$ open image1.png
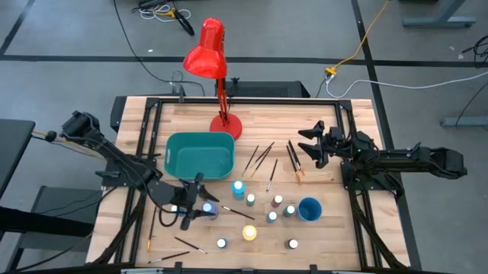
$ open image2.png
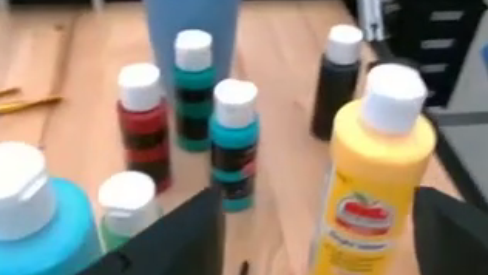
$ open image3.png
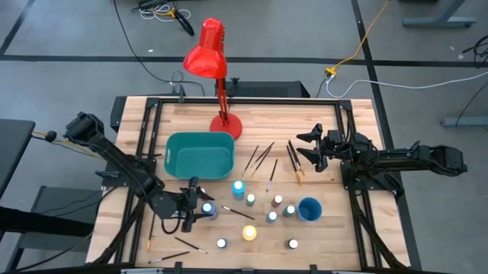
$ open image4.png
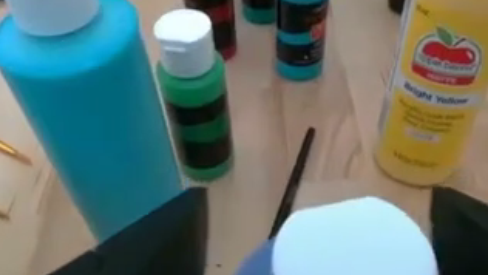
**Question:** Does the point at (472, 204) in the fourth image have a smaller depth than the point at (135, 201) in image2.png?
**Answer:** yes

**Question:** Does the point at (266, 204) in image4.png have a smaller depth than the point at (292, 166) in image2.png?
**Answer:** yes

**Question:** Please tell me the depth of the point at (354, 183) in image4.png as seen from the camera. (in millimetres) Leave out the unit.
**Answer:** 289

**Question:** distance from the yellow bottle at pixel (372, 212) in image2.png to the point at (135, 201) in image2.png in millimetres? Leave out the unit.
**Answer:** 118

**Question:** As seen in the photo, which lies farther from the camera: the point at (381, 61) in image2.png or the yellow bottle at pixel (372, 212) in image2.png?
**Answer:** point at (381, 61) in image2.png

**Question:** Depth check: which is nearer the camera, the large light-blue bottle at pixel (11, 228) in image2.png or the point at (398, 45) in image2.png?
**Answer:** large light-blue bottle at pixel (11, 228) in image2.png

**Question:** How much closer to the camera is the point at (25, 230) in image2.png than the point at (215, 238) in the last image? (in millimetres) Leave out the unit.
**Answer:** 93

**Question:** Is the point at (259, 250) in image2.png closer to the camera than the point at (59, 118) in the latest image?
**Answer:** no

